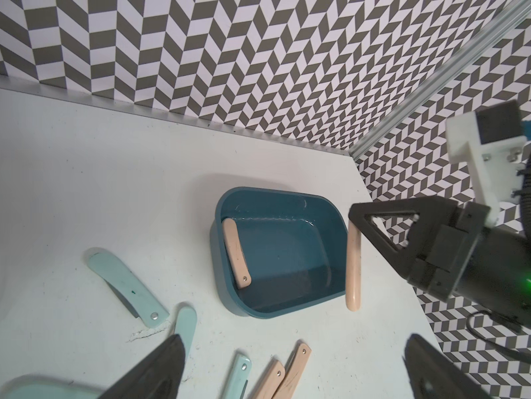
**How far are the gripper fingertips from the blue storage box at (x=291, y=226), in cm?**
Distance is 33.8 centimeters.

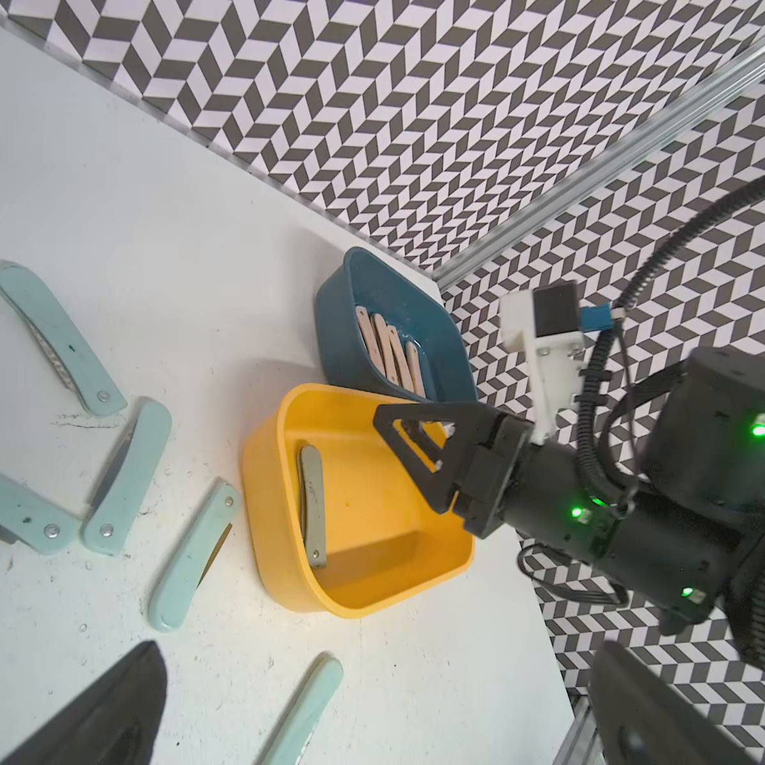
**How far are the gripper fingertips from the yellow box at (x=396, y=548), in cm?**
Distance is 36.9 centimeters.

